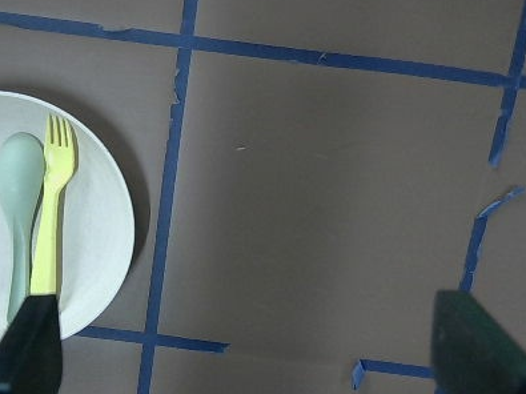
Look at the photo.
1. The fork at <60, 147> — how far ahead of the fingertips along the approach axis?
about 11.9 inches
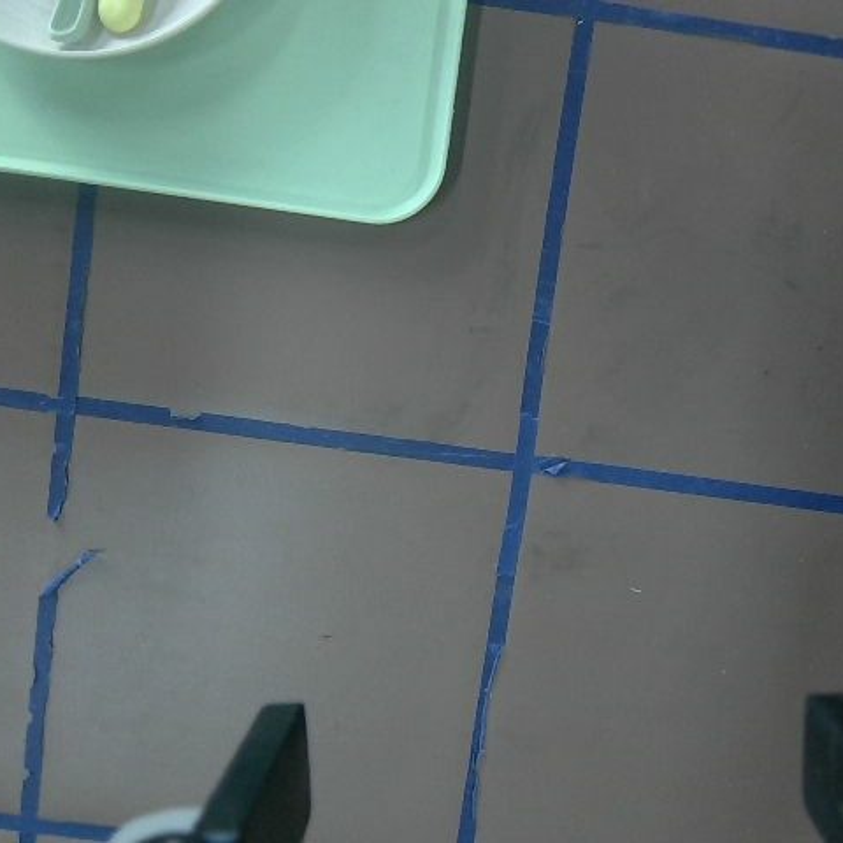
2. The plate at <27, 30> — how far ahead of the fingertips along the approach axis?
about 10.8 inches
